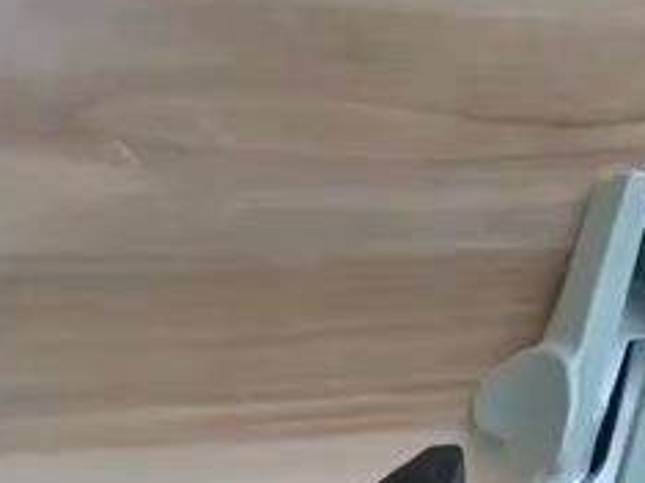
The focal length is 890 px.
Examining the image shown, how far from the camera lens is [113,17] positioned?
5.89 inches

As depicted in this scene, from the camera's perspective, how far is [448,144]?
0.157 m

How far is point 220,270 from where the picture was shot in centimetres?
16.2

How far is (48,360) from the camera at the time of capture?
0.164 m

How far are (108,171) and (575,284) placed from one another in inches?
3.11

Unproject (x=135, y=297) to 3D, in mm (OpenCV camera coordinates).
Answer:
(-30, 10, 162)

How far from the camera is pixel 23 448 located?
168mm

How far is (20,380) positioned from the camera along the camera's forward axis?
164mm

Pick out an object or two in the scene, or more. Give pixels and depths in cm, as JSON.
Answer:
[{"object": "pale staple remover", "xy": [613, 355], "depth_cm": 14.9}]

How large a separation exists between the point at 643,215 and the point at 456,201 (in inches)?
1.32

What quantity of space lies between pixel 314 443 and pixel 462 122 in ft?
0.218

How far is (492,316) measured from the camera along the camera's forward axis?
0.547 feet

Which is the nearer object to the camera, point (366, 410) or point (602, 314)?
point (602, 314)

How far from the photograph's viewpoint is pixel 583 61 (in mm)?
154

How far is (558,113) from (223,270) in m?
0.064

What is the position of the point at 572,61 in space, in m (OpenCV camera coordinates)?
(0.044, -0.032, 0.154)
